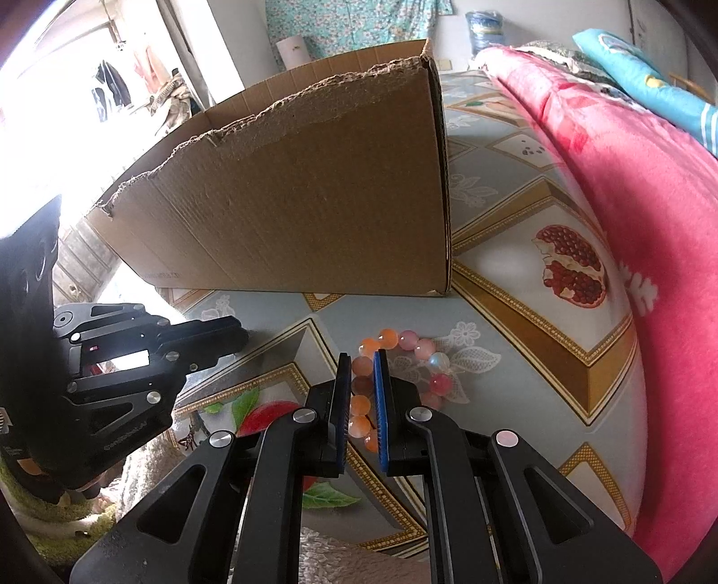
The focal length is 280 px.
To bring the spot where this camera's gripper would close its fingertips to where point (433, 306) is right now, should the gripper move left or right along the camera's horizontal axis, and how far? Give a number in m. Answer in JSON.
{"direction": "right", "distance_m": 0.033}

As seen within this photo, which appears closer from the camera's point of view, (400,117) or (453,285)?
(400,117)

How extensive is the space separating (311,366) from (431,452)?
87mm

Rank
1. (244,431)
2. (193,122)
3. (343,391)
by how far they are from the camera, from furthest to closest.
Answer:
(193,122) → (244,431) → (343,391)

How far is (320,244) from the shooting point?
0.12 metres

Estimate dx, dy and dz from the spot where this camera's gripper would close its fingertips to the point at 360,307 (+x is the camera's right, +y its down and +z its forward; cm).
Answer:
(-0.5, -3.0, 2.2)

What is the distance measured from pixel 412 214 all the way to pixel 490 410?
87 millimetres

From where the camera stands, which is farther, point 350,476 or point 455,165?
point 455,165

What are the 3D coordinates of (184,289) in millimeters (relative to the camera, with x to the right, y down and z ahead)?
(-164, -6, 208)

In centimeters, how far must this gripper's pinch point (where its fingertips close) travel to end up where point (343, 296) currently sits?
4.9

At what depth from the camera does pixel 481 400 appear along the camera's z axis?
0.347ft

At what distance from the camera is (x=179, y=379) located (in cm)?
10.7

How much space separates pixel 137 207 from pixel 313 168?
0.13 meters

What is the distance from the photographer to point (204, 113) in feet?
0.85

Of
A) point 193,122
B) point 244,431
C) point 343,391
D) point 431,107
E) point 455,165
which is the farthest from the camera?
point 193,122

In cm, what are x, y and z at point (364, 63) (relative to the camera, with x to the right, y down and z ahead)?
(-0.3, -22.9, 20.1)

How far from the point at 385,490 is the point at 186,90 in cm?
231.9

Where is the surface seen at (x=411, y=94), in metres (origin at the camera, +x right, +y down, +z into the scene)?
(0.012, -0.056, 0.062)

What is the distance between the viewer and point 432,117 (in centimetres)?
6.7

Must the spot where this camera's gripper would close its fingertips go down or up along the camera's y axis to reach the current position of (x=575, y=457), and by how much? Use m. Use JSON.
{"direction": "down", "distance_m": 0.032}

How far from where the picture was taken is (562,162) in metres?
0.20

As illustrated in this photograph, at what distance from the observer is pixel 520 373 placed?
106 mm

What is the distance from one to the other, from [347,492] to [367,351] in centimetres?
6.6

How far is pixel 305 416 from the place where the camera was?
7.7cm

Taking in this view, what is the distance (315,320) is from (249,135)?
103mm

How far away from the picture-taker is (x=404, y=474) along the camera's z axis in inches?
2.62

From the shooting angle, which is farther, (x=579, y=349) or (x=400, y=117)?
(x=579, y=349)
